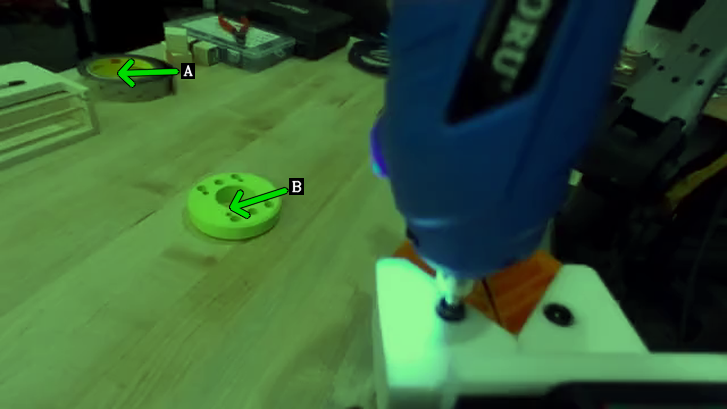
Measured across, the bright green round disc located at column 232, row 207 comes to 9cm.
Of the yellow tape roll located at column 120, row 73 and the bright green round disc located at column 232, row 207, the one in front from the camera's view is the bright green round disc.
